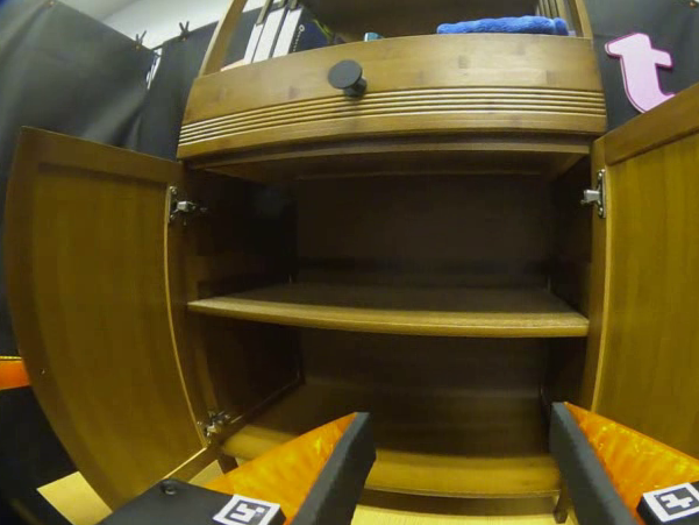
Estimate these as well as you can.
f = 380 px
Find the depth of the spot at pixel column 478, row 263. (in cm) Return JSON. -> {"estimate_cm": 73.7}
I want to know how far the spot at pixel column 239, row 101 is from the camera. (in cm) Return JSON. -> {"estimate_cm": 46.7}
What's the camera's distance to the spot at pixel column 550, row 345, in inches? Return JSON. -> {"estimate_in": 25.7}
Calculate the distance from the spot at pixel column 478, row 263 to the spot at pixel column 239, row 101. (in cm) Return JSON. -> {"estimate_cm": 57.0}
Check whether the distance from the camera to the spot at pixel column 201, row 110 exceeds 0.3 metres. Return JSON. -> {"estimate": true}
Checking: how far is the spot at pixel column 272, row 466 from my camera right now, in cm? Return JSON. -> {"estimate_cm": 10.9}
